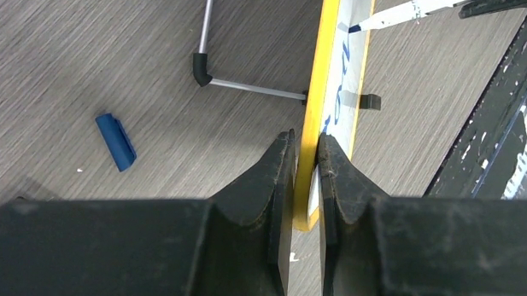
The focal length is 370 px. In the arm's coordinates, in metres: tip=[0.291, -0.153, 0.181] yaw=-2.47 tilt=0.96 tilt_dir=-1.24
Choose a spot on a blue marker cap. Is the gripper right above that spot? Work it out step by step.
Blue marker cap: at (115, 141)
Where the gripper would land: (217, 120)
Offset right in the picture ≈ -0.074 m
Offset up in the picture ≈ -0.013 m
Picture right, in the arm's axes = (cos(yaw), sin(yaw)) = (cos(-2.47), sin(-2.47)) = (-0.783, -0.622)
Picture up, in the arm's axes = (-sin(yaw), cos(yaw)) = (0.622, -0.783)
Move = offset right · picture right + offset up · picture up = -0.074 · (-0.783, -0.622) + (-0.013) · (0.622, -0.783) = (0.050, 0.056) m
Target = tip + move = (0.291, -0.153) + (0.050, 0.056) = (0.341, -0.097) m
Distance to move = √(0.050² + 0.056²) = 0.075 m
Lined up (within 0.02 m)? 0.075 ≥ 0.02, so no
